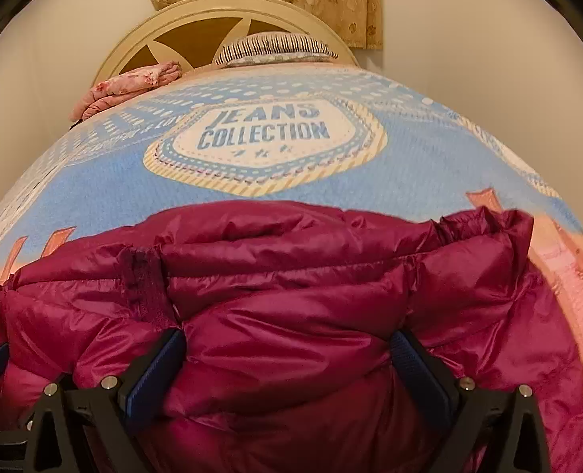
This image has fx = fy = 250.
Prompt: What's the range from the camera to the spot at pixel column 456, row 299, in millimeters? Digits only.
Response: 94

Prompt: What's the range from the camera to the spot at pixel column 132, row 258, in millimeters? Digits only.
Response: 96

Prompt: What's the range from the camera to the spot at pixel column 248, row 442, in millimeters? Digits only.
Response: 68

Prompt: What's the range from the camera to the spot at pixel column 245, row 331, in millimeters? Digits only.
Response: 90

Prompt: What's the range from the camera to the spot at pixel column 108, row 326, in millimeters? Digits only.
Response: 91

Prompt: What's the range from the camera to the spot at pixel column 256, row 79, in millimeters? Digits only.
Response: 635

